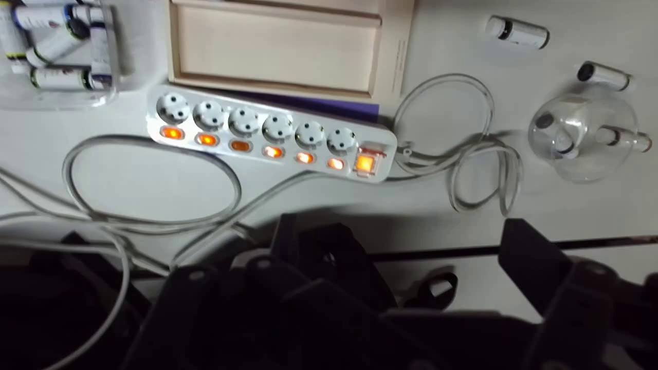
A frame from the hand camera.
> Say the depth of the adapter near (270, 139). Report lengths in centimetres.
Relative to the camera, the adapter near (270, 139) sits at a depth of 49.2 centimetres.
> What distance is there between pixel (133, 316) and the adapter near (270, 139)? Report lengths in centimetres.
Taking depth into account, pixel (133, 316) and the adapter near (270, 139) are 35.0 centimetres apart.
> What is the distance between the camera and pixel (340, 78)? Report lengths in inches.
Along the camera's viewing axis, pixel (340, 78) is 19.4 inches out.
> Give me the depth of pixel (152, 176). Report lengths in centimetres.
The distance from the camera to pixel (152, 176) is 52.4 centimetres.
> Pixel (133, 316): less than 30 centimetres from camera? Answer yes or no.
No.
